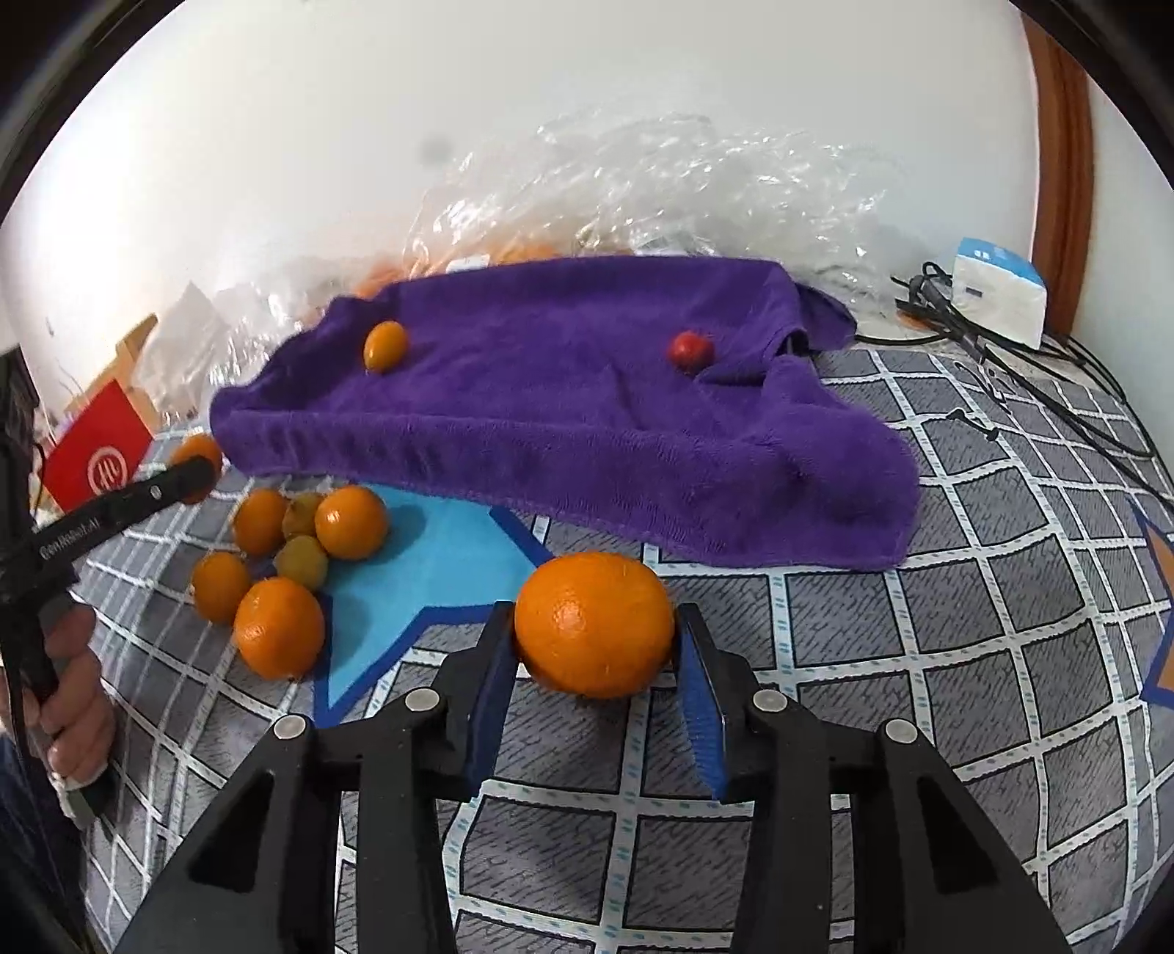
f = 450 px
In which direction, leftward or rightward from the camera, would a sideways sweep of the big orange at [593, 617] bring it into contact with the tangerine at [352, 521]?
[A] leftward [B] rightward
A
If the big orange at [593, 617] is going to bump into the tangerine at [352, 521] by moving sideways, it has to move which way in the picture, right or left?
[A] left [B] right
A
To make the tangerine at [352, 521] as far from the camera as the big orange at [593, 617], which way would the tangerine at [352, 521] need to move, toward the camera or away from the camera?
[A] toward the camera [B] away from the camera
A
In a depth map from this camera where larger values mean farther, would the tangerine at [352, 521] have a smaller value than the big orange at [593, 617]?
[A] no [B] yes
A
